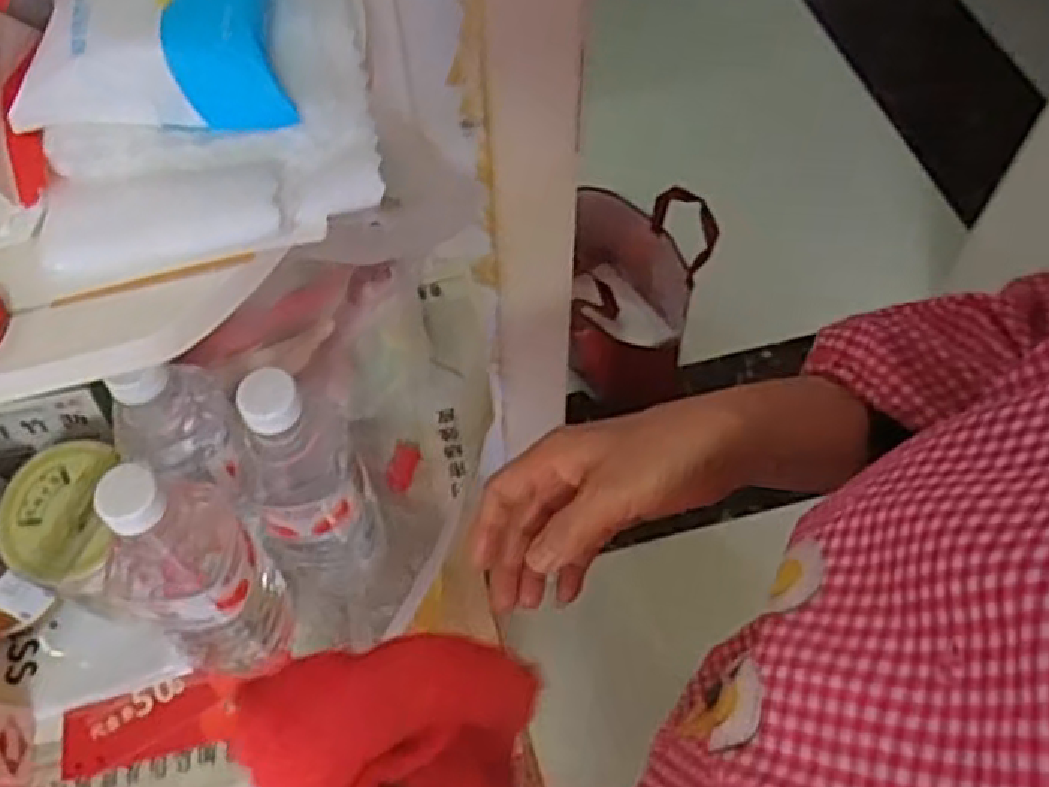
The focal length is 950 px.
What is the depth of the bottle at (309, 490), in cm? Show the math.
Endpoints: (261, 366), (368, 644)
Real span ≈ 17.0 cm
Span in pixels = √((368 − 261)² + (644 − 366)²) = 298 px
Distance = focal length × real span ÷ span in pixels = 950 × 17.0 ÷ 298 = 54.2 cm
